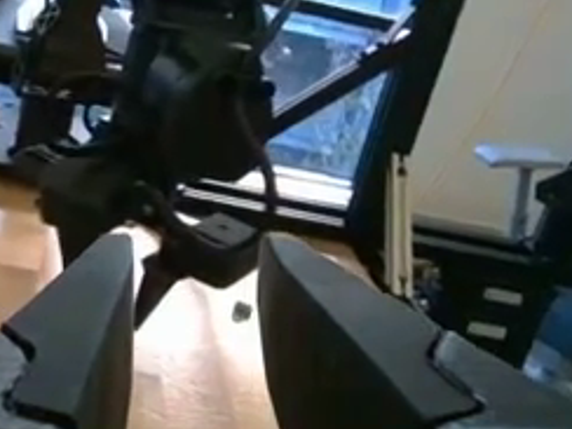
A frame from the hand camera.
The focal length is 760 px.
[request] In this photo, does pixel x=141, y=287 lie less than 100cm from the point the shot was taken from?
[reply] Yes.
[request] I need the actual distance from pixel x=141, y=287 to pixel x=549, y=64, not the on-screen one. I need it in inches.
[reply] 109.8in.
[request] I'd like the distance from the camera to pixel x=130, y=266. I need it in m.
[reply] 0.096m.
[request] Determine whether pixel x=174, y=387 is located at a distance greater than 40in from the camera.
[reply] No.
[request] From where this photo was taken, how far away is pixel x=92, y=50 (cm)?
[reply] 70.6cm.
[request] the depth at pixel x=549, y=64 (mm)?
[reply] 3030mm.
